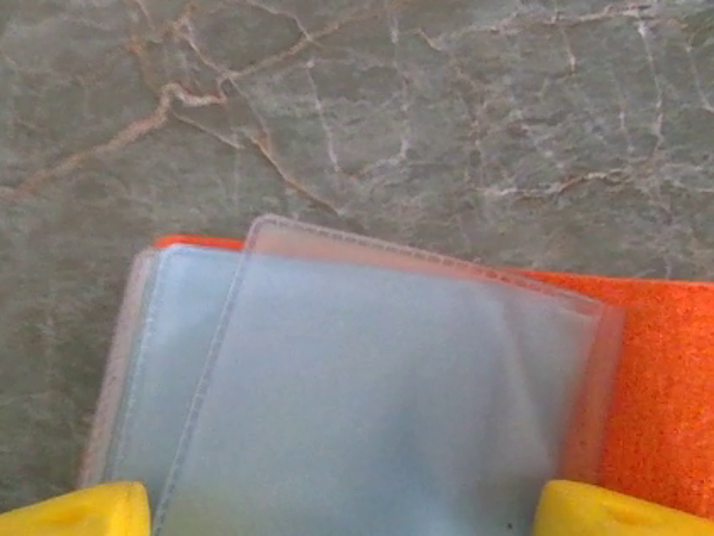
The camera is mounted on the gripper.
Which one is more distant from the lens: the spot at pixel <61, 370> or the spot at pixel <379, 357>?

the spot at pixel <61, 370>

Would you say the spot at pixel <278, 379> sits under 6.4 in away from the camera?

yes

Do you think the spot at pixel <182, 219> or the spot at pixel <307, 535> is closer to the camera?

the spot at pixel <307, 535>

